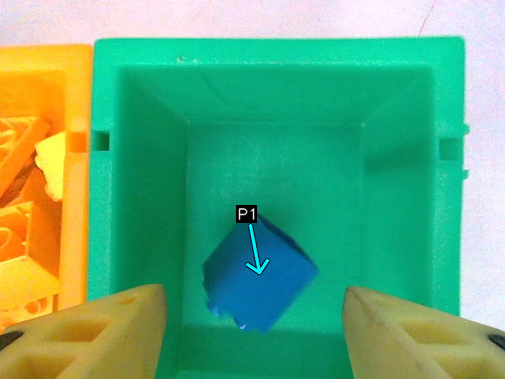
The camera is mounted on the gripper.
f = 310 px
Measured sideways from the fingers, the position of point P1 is 0.2 cm right.
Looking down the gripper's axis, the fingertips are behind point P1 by 3.3 cm.
